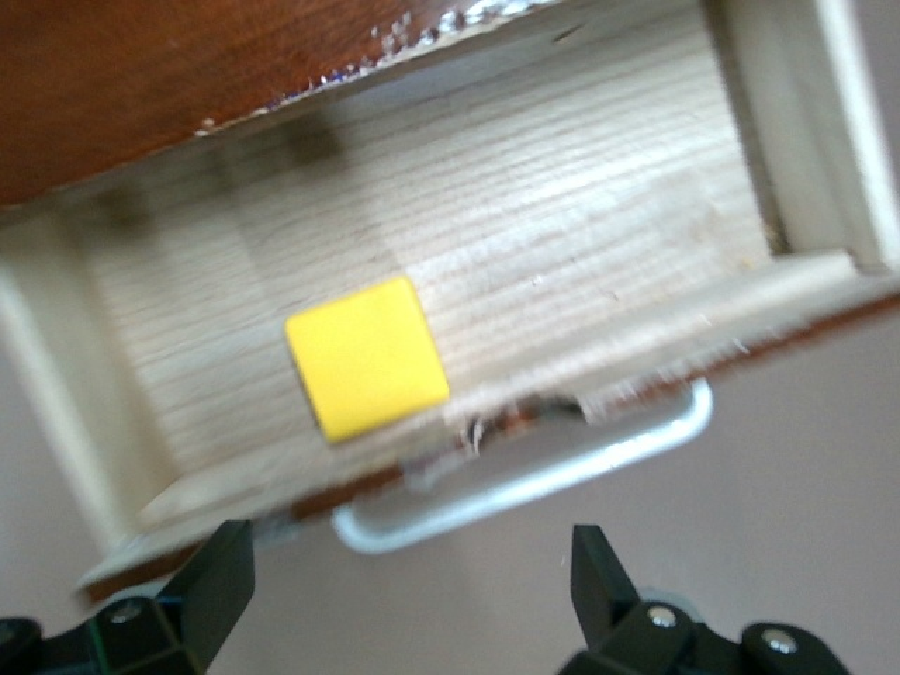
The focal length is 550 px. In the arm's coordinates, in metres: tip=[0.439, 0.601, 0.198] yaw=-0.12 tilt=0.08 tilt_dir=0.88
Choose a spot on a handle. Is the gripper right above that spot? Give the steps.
Handle: at (388, 521)
Going straight down, the gripper lands at: (419, 469)
Offset right in the picture ≈ -0.014 m
Offset up in the picture ≈ -0.022 m
Picture right, in the arm's axes = (cos(yaw), sin(yaw)) = (cos(-0.12), sin(-0.12)) = (0.993, -0.120)
Picture up, in the arm's axes = (-sin(yaw), cos(yaw)) = (0.120, 0.993)
Move = offset right × picture right + offset up × picture up = -0.014 × (0.993, -0.120) + (-0.022) × (0.120, 0.993) = (-0.017, -0.020) m
Target = tip + move = (0.439, 0.601) + (-0.017, -0.020) = (0.422, 0.581) m
Distance to move = √((-0.017)² + (-0.020)²) = 0.026 m
Lined up (within 0.02 m)? 0.026 ≥ 0.02, so no
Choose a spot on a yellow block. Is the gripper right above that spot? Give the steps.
Yellow block: at (363, 350)
Going straight down, the gripper lands at: (419, 469)
Offset right in the picture ≈ -0.021 m
Offset up in the picture ≈ 0.054 m
Picture right, in the arm's axes = (cos(yaw), sin(yaw)) = (cos(-0.12), sin(-0.12)) = (0.993, -0.120)
Picture up, in the arm's axes = (-sin(yaw), cos(yaw)) = (0.120, 0.993)
Move = offset right × picture right + offset up × picture up = -0.021 × (0.993, -0.120) + 0.054 × (0.120, 0.993) = (-0.014, 0.056) m
Target = tip + move = (0.439, 0.601) + (-0.014, 0.056) = (0.425, 0.657) m
Distance to move = √((-0.014)² + 0.056²) = 0.058 m
Lined up (within 0.02 m)? 0.058 ≥ 0.02, so no
